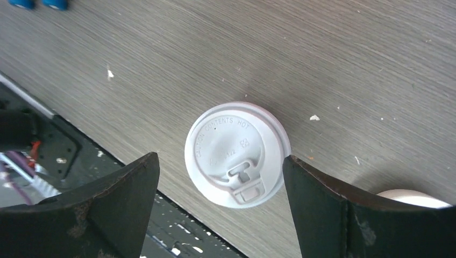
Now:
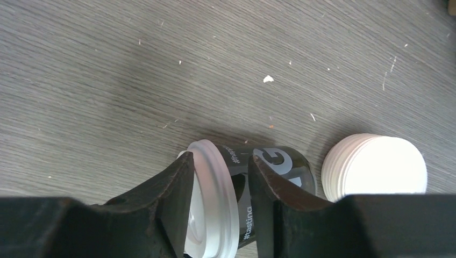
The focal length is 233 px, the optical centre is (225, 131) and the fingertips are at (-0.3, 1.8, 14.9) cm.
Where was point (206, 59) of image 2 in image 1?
[265, 95]
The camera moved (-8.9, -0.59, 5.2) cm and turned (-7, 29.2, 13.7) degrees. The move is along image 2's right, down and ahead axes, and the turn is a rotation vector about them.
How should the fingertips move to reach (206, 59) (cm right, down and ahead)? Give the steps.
In image 1: (265, 95)
Lens distortion: small
Without the rotation = (265, 95) rotated by (7, -29.2, -13.7) degrees = (128, 68)
Disparity in x = 128 - 206 = -78 px
Pixels from centre = 128 - 225 = -97 px
Depth = (focal length * move right - pixels from centre * move ahead) / disparity = (233 * (-8.9) - (-97) * 5.2) / (-78) = (-2073.7 - (-504.4)) / (-78) = -1569.3 / (-78) = 20.1 cm
Right of the camera = (x - centre x) * depth / focal length = (206 - 225) * 20.1 / 233 = -1.6 cm
Down from the camera = (y - centre y) * depth / focal length = (59 - 131) * 20.1 / 233 = -6.2 cm
From the fingertips = (right, down, depth) - fingertips = (-1.6, -6.2, 20.1) - (-0.3, 1.8, 14.9) = (-1.3, -8.0, 5.2) cm
Would the fingertips close on that exact spot? no
